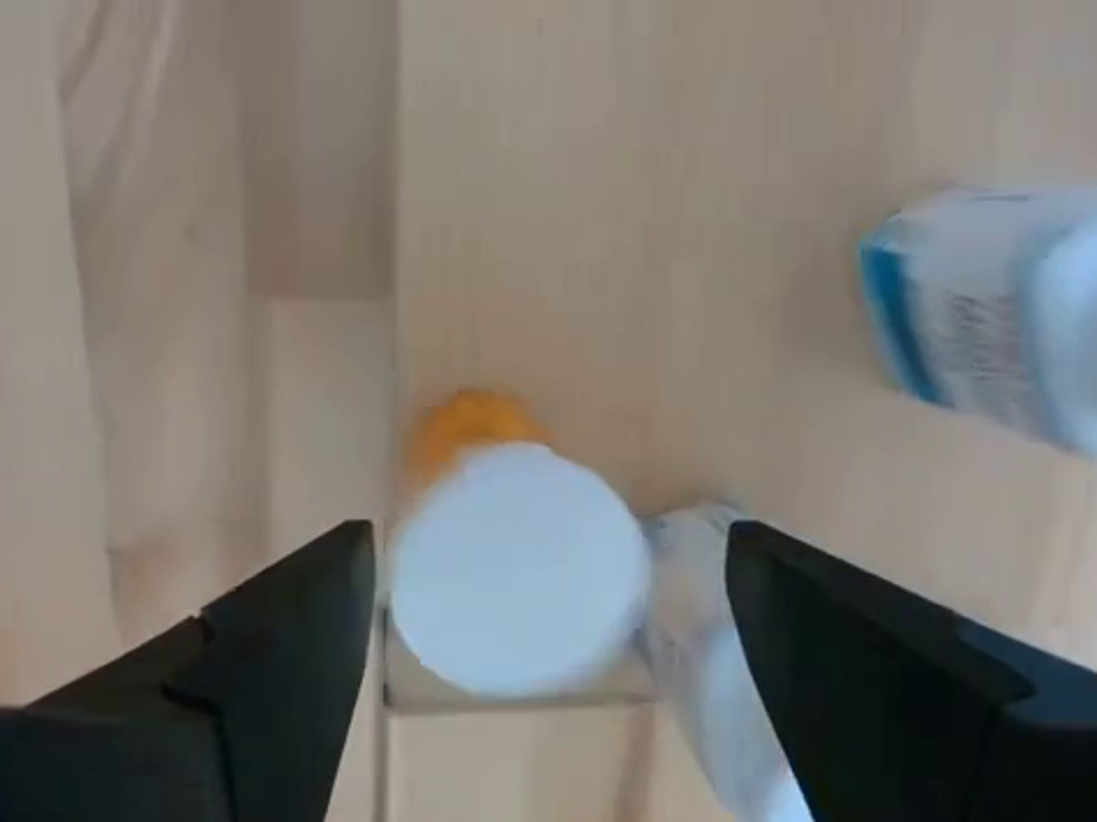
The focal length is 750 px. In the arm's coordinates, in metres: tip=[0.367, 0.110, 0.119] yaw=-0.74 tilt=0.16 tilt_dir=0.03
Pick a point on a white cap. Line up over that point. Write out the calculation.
White cap: pixel (518, 569)
Going straight down, the gripper lands at: (546, 511)
Offset right in the image ≈ -0.005 m
Offset up in the image ≈ -0.010 m
Image right, in the arm's axes = (cos(yaw), sin(yaw)) = (cos(-0.74), sin(-0.74)) = (0.738, -0.674)
Image up, in the arm's axes = (-sin(yaw), cos(yaw)) = (0.674, 0.738)
Move = offset right × image right + offset up × image up = -0.005 × (0.738, -0.674) + (-0.010) × (0.674, 0.738) = (-0.010, -0.004) m
New position = tip + move = (0.367, 0.110) + (-0.010, -0.004) = (0.357, 0.106) m
Distance to move = √((-0.010)² + (-0.004)²) = 0.011 m
Lined up before the move (within 0.02 m)? 0.011 < 0.02, so yes
